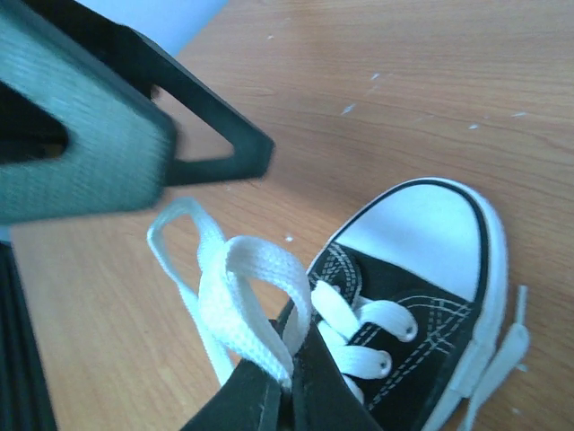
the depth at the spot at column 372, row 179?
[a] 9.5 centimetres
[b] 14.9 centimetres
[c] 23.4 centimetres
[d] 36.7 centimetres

c

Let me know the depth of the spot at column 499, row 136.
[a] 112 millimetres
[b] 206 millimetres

b

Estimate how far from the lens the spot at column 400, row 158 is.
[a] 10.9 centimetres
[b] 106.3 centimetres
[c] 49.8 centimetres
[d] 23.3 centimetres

d

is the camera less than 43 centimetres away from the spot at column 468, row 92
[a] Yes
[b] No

a

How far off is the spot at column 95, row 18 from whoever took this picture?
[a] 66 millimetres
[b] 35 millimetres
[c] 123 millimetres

c

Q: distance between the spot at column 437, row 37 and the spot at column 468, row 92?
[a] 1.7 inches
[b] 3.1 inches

b

